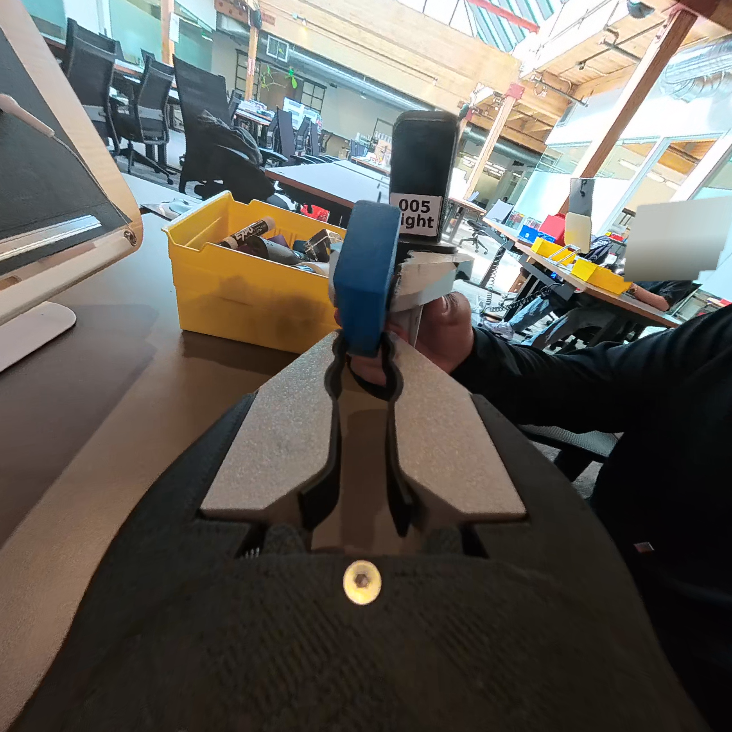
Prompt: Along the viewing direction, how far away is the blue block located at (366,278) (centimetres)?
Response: Roughly 10.0cm from the viewpoint.

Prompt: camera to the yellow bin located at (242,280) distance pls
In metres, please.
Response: Approximately 0.287m.

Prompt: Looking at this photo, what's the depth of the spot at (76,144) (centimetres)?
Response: It's about 24.1cm away.

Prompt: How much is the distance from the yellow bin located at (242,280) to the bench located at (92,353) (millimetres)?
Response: I get 136mm.

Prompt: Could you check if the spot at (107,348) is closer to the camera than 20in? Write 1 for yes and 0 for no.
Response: 1

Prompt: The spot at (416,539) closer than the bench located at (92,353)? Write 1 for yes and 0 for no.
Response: 1

